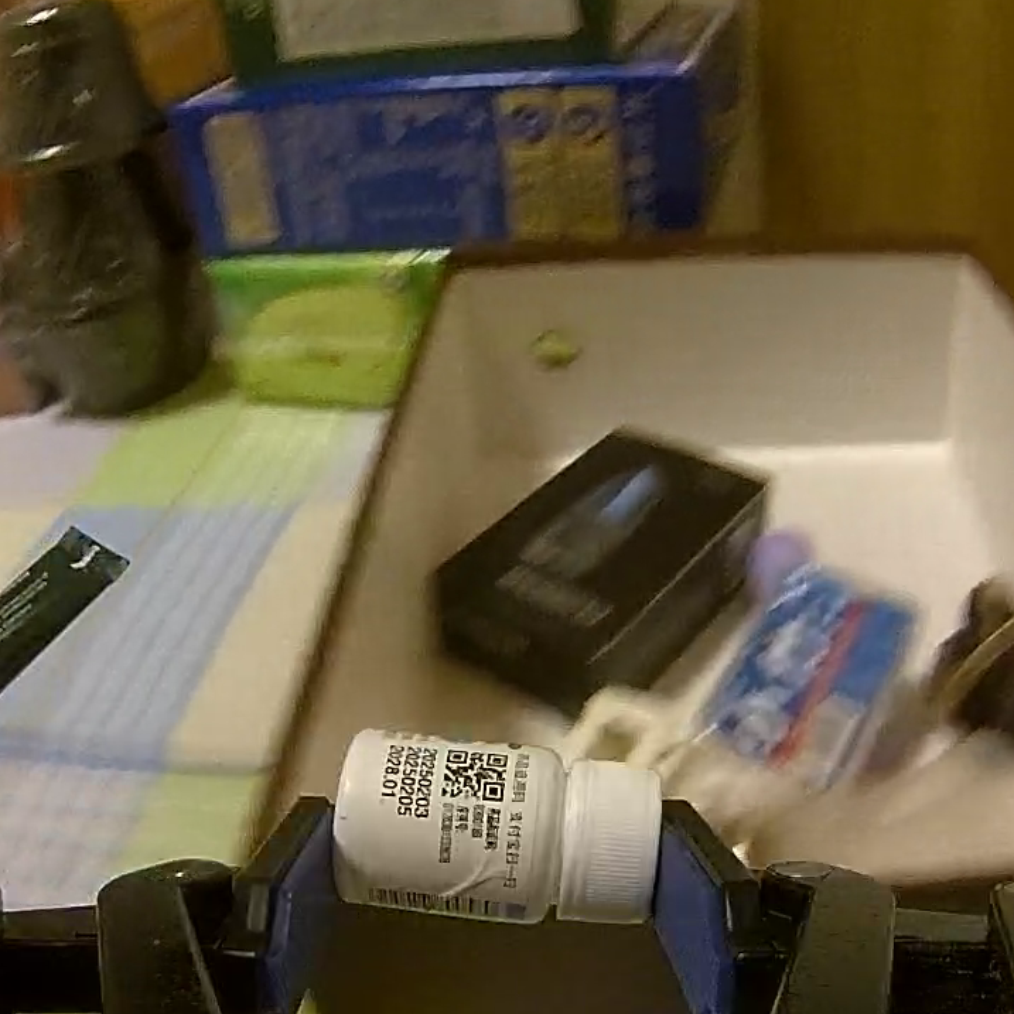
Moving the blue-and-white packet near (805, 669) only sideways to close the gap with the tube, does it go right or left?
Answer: Left.
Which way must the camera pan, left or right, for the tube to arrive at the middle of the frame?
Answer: Left.
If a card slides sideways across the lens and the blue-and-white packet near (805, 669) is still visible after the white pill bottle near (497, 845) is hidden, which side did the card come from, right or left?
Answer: Left.
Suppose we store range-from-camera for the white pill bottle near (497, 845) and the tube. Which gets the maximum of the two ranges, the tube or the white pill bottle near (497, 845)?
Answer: The tube.
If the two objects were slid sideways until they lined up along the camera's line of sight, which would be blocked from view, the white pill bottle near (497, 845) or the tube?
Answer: The tube.
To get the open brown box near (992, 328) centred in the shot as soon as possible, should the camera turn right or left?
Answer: Right.
